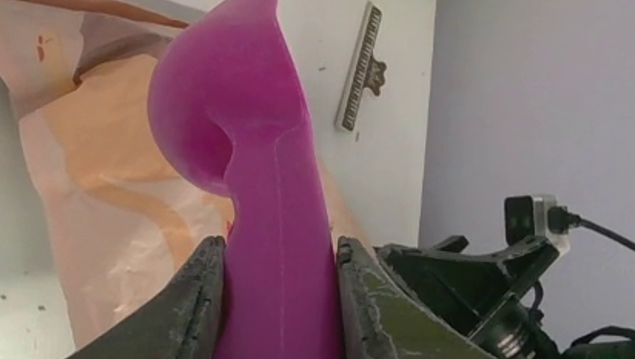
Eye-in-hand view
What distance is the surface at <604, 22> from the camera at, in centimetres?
About 84.9 centimetres.
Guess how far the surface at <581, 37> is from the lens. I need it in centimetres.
About 86.2 centimetres.
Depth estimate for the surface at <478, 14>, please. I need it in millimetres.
About 926 millimetres.
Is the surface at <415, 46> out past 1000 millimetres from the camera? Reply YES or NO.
NO.
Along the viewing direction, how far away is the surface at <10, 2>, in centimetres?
About 32.1 centimetres.
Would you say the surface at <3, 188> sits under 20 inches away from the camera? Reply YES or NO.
YES.
